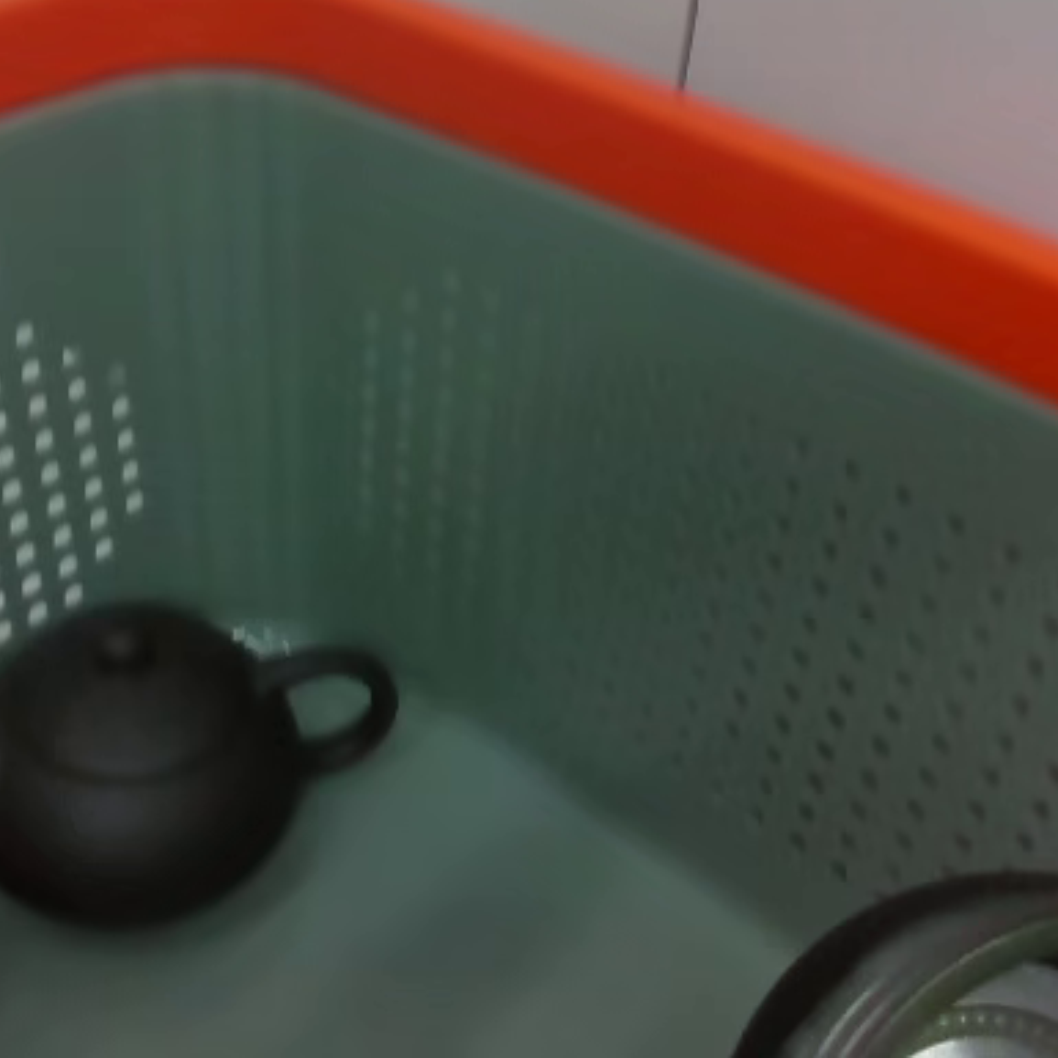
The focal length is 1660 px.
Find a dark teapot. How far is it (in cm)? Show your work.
Position in the image: (130, 795)
Edge pixels: (75, 617), (253, 868)
Apparent size = √((253 − 75)² + (868 − 617)²) = 308 px
True size ≈ 7.2 cm
Distance from the camera = focal length × true size ÷ apparent size = 1660 × 7.2 ÷ 308 = 38.8 cm
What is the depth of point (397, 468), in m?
0.395
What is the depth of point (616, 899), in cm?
38.8
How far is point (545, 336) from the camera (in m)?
0.340
